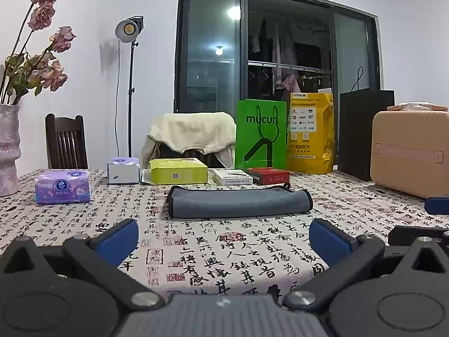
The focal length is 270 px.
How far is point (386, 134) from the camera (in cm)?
68.8
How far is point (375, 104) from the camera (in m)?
0.802
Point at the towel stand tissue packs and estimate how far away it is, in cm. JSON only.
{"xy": [62, 191], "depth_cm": 52.3}
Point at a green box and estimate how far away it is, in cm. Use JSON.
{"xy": [179, 169], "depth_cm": 78.5}
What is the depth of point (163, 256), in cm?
34.9
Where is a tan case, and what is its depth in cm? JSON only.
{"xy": [420, 153], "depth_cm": 56.8}
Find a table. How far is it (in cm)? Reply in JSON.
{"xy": [47, 221], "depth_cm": 42.2}
